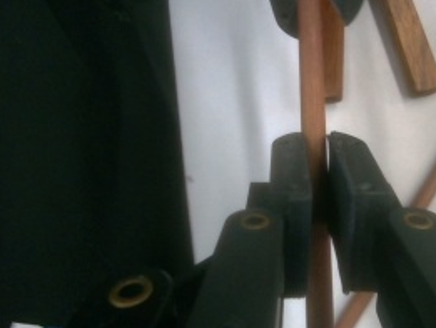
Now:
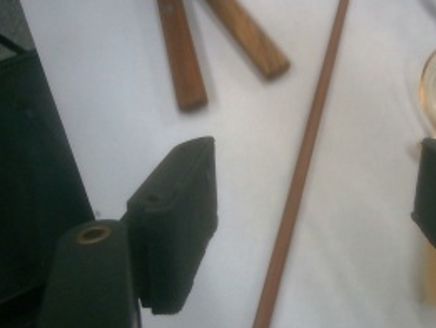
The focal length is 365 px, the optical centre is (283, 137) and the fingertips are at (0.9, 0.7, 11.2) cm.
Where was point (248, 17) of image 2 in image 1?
[414, 15]
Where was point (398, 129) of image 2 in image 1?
out of view
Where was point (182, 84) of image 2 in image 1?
[324, 74]
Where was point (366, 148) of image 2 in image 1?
out of view
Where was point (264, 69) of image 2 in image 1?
[415, 84]
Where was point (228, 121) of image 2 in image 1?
[353, 125]
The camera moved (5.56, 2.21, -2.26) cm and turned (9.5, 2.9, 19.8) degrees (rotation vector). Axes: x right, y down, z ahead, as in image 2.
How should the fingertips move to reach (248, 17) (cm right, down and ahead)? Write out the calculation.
In image 1: (414, 15)
Lens distortion: small
With the camera's turn undone = (414, 15) rotated by (-9.5, -2.9, -19.8) degrees = (352, 48)
Shift in x = 352 − 248 = 104 px
Pixels from centre = 352 − 283 = 69 px
Depth = (focal length × move right − pixels from centre × move ahead) ÷ shift = (365 × 5.56 − 69 × (-2.26)) ÷ 104 = (2029.4 − (-155.94)) ÷ 104 = 2185.34 ÷ 104 = 21.0 cm
Right of the camera = (x − centre x) × depth ÷ focal length = (248 − 283) × 21.0 ÷ 365 = -2.0 cm
Down from the camera = (y − centre y) × depth ÷ focal length = (17 − 137) × 21.0 ÷ 365 = -6.9 cm
Offset = (right, down, depth) − fingertips = (-2.0, -6.9, 21.0) − (0.9, 0.7, 11.2) = (-2.9, -7.6, 9.8) cm
Is that point where the fingertips would close? no
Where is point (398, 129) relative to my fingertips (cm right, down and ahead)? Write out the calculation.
In image 1: out of view, so can't triangulate
Depth ≈ 19.5 cm
Right of the camera = (x − centre x) × depth ÷ focal length = (398 − 283) × 19.5 ÷ 365 = 6.1 cm
Down from the camera = (y − centre y) × depth ÷ focal length = (129 − 137) × 19.5 ÷ 365 = -0.4 cm
Offset = (right, down, depth) − fingertips = (6.1, -0.4, 19.5) − (0.9, 0.7, 11.2) = (5.2, -1.1, 8.3) cm
Is that point where the fingertips would close? no
